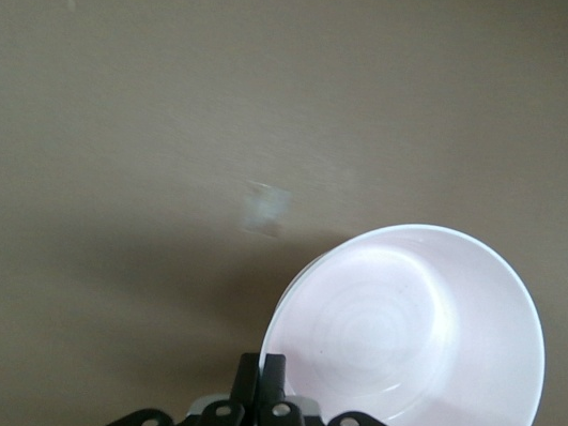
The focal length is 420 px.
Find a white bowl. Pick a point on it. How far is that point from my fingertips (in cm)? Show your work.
Where the fingertips would meet: at (261, 378), depth ≈ 16.4 cm
White bowl: at (409, 326), depth ≈ 20.3 cm
Forward = object depth − fingertip depth = 20.3 − 16.4 = 3.9 cm
Right of the fingertips ≈ 7.0 cm
Down from the fingertips ≈ -1.1 cm
Total distance = √(forward² + right² + down²) = √(3.9² + 7.0² + (-1.1)²) = 8.1 cm
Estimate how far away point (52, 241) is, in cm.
23.7
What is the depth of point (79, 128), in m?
0.236
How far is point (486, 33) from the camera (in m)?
0.252
